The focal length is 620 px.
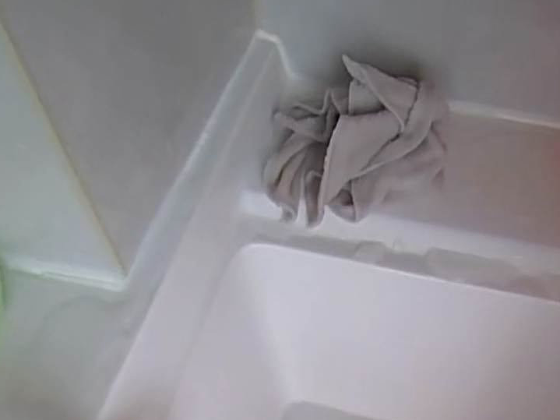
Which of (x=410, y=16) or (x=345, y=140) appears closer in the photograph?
(x=345, y=140)

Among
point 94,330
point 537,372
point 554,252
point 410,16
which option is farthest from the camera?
point 410,16

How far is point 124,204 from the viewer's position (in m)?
0.422

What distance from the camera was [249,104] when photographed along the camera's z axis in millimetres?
408

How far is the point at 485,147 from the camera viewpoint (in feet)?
1.300

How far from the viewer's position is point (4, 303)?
0.294m

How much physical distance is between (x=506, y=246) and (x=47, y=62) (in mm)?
290

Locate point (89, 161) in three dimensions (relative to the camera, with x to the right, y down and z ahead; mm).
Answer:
(-119, -30, 410)

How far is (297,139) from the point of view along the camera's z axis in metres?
0.382

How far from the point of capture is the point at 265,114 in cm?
40.9

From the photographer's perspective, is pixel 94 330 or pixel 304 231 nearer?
pixel 94 330

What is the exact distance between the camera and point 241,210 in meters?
0.372

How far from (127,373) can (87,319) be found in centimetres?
3.2

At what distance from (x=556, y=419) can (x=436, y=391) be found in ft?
0.275

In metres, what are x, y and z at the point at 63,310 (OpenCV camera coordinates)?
(-0.098, 0.046, 0.297)

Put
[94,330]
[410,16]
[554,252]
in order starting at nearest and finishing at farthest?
[94,330] → [554,252] → [410,16]

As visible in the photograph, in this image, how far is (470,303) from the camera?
351mm

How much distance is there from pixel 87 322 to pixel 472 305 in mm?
208

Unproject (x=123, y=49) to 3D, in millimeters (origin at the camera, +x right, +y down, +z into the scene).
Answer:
(-94, -97, 394)

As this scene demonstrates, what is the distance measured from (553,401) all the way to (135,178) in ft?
1.032

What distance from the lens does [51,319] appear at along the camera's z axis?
0.294 m

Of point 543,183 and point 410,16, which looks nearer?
point 543,183

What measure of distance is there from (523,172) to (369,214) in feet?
0.353
